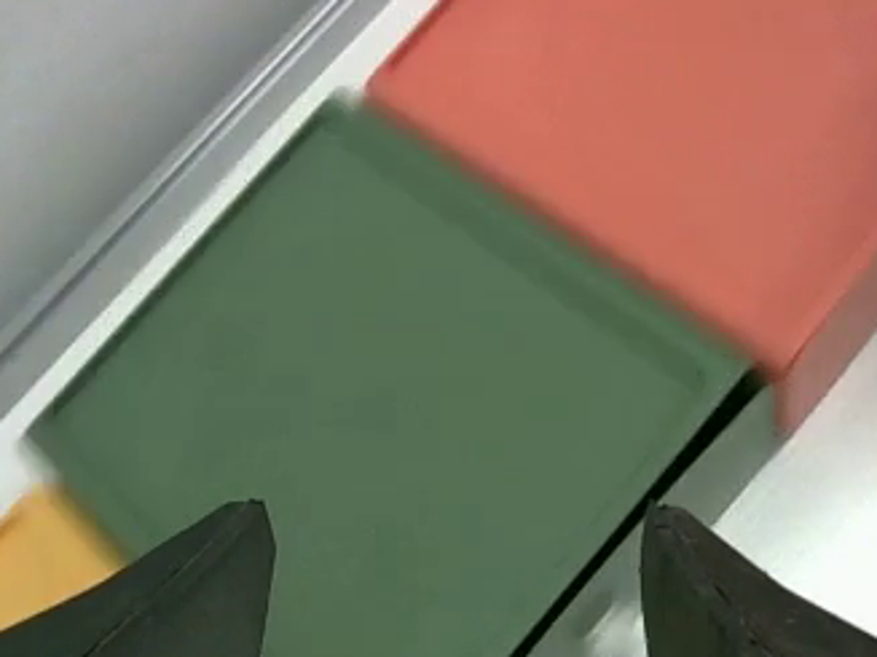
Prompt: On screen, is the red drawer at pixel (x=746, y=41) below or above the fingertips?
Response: above

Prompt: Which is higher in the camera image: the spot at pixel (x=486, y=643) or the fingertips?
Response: the fingertips

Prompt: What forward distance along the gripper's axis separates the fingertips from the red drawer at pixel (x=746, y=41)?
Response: 253 mm

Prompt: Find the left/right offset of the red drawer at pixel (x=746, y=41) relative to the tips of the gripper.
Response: 99 mm to the right

